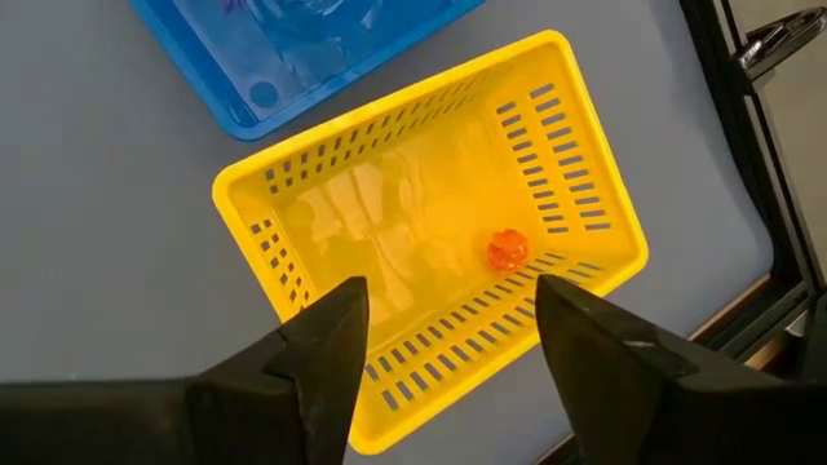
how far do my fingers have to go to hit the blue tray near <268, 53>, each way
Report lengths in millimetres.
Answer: 76 to the left, 65 up, 111 forward
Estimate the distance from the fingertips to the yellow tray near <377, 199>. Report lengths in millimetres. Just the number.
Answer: 108
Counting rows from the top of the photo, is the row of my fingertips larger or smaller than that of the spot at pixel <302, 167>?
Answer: larger
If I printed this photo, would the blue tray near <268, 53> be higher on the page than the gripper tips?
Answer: yes
